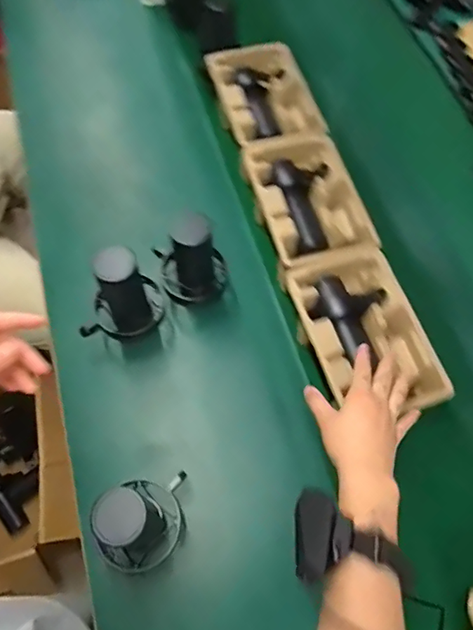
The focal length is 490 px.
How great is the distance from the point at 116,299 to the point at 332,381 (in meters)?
0.314

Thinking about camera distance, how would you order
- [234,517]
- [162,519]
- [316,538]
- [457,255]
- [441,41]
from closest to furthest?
[316,538] → [162,519] → [234,517] → [457,255] → [441,41]

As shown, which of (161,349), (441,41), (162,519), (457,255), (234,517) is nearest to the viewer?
(162,519)

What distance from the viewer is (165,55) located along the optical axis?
3.349 feet

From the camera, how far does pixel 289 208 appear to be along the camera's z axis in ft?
2.394

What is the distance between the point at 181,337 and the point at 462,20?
2.936ft

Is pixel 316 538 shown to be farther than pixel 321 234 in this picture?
No

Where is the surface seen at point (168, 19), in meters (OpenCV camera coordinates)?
(-0.146, -0.632, 1.045)

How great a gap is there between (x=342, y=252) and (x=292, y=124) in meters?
0.294

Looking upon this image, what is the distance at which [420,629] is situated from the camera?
0.745m

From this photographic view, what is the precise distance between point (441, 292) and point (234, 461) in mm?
518

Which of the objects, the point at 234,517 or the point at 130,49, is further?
the point at 130,49

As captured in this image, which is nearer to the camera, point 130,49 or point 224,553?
point 224,553

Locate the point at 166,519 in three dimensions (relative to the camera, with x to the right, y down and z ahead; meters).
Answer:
(-0.081, 0.239, 0.569)

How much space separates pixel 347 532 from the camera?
39.7 centimetres

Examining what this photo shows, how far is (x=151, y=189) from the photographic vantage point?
0.918 metres

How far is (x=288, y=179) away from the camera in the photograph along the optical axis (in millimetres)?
758

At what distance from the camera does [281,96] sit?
846mm

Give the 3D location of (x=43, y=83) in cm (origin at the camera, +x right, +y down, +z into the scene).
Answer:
(-38.1, -45.7, 96.1)

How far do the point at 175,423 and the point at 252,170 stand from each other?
15.70 inches

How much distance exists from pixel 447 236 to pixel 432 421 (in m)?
0.337

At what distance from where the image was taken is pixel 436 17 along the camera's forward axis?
1.033 metres

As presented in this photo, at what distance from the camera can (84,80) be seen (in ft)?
3.241
